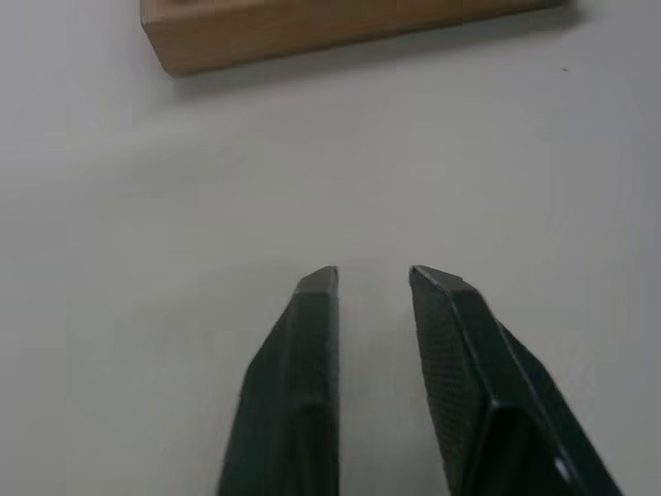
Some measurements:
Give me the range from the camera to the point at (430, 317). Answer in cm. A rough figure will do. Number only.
8
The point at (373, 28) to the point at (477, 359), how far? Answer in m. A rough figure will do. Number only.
0.13
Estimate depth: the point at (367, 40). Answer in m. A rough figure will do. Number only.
0.15
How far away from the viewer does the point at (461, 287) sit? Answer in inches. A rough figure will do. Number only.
3
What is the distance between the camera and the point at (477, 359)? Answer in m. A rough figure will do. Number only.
0.06
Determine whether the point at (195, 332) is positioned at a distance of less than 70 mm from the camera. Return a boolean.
False
